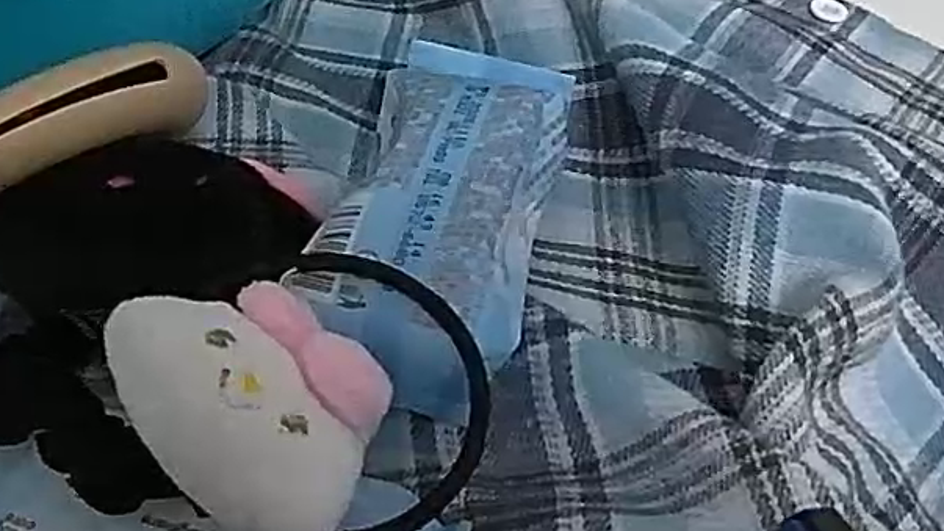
If the image were rotated by four quarter turns, would the black plush at pixel (136, 207) sit on the left or right?
=> left
If the white plush at pixel (246, 426) were pushed to the left in the image, would it end up nearer the photo's centre?
=> no
If this photo were printed mirror-reversed across a two-page spread, which page would the white plush at pixel (246, 426) be on, right or left?
=> right
